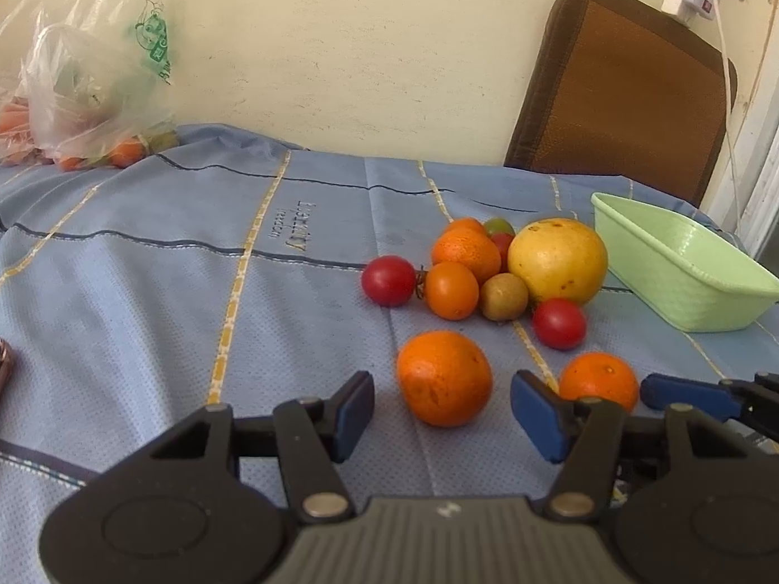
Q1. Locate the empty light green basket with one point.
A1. (687, 267)

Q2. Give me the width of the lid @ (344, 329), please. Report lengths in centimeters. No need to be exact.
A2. no lid visible

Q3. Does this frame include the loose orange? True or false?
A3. true

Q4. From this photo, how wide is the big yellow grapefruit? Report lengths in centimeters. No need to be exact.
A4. 6

